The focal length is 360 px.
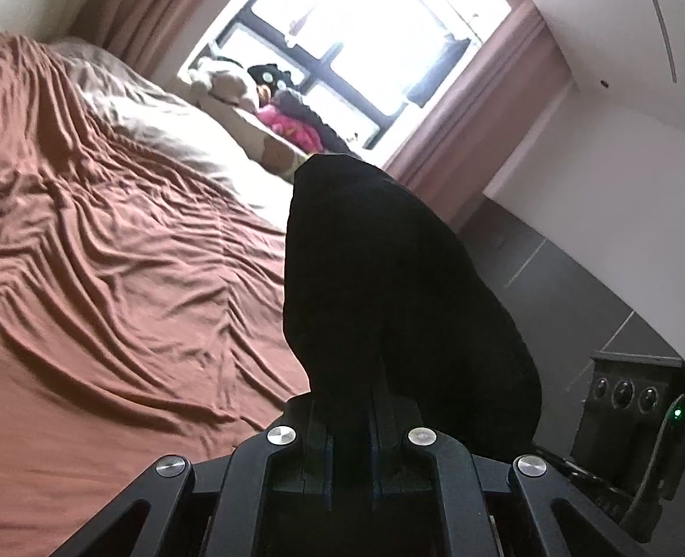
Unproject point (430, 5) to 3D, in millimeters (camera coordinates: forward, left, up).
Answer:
(2095, -668, 2071)

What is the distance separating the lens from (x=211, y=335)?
58.1 cm

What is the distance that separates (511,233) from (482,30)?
1.492 m

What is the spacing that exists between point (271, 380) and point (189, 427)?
20.4cm

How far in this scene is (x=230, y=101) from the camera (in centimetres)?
152.1

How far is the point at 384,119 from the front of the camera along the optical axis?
2766 millimetres

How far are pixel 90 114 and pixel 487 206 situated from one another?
231.3cm

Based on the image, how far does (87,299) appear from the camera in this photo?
0.426 metres

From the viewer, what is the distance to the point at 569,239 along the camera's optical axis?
1.791m

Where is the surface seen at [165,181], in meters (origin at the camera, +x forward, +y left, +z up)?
(0.871, 0.481, 0.262)

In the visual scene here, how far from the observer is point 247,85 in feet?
5.046

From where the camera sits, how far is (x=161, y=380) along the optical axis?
1.409ft

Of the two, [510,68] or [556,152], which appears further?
[556,152]

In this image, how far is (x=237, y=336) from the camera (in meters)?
0.629

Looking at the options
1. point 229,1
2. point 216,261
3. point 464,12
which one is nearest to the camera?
point 216,261

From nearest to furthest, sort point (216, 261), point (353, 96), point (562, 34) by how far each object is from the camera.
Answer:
point (216, 261), point (562, 34), point (353, 96)

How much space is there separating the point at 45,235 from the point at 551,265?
7.188 feet

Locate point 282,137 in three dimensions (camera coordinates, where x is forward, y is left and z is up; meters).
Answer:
(1.770, 0.315, 0.738)

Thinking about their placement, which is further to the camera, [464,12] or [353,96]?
[353,96]

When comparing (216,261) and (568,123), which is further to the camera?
(568,123)

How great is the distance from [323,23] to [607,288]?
2.528m

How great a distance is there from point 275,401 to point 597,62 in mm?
2481

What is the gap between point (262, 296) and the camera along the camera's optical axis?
773mm
